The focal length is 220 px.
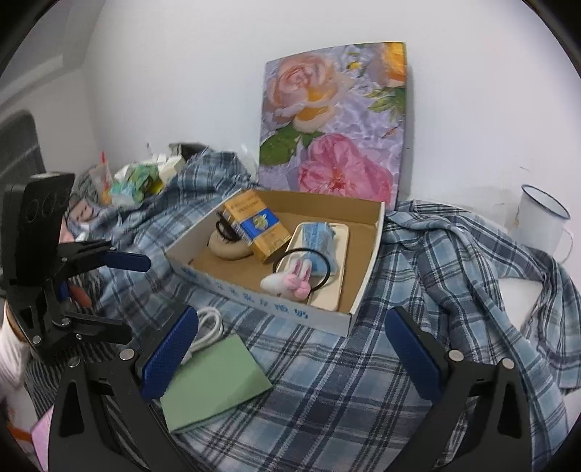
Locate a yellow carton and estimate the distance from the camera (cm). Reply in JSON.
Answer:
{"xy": [260, 225], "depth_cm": 27.6}

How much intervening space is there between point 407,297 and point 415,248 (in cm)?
8.7

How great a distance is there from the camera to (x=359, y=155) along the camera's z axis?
0.33m

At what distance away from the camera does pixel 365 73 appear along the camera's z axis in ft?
0.88

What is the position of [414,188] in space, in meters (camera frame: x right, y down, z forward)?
(0.250, -0.108, 0.388)

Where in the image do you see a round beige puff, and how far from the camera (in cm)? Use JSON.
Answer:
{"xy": [227, 249], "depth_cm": 28.6}

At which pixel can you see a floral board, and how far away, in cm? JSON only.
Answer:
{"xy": [334, 120], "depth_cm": 33.2}

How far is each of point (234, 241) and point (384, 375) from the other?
0.24 metres

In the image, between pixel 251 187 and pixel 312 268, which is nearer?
pixel 312 268

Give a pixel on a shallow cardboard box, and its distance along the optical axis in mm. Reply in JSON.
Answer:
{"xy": [261, 301], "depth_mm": 202}

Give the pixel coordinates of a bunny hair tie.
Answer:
(291,281)

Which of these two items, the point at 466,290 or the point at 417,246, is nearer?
the point at 466,290

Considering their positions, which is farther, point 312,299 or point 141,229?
point 141,229

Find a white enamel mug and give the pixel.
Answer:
[541,222]

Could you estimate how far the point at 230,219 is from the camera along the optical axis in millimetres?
268

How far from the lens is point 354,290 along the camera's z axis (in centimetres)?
22.1

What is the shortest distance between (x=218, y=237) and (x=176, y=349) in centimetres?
23.8

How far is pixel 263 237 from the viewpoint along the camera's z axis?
271 mm

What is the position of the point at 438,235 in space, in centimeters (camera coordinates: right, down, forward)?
(16.8, -0.8, 21.3)

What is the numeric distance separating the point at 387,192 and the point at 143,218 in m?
0.47

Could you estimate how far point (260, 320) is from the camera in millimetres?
210

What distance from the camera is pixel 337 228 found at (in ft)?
1.00

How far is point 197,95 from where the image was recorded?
561 millimetres
